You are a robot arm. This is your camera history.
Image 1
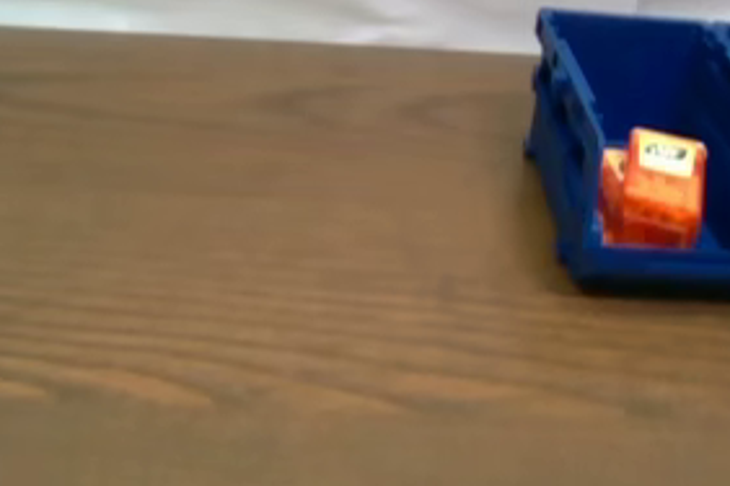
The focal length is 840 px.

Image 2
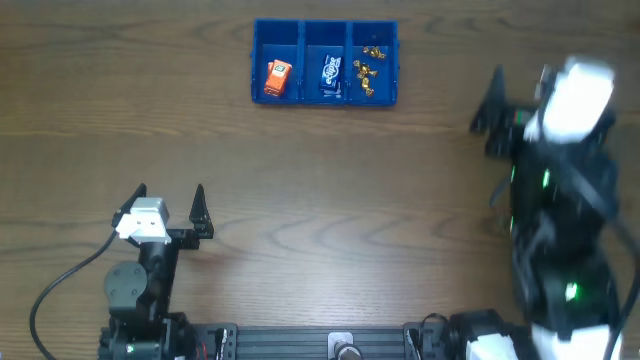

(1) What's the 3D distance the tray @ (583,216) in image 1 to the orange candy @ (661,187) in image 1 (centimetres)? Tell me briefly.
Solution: Looks like 4.0 cm.
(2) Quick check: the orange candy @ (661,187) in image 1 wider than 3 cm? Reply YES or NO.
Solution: YES
